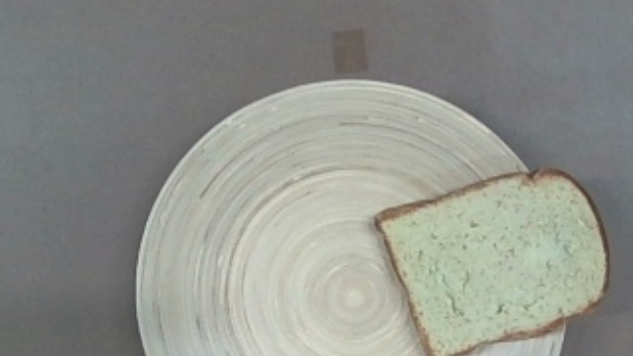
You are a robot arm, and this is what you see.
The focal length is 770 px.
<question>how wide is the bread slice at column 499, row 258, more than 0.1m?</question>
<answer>Yes</answer>
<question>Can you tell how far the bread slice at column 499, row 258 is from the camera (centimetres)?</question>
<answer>51.7cm</answer>
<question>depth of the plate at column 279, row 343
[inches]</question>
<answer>22.3in</answer>
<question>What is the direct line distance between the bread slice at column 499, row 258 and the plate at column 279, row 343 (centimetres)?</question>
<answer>17.3cm</answer>
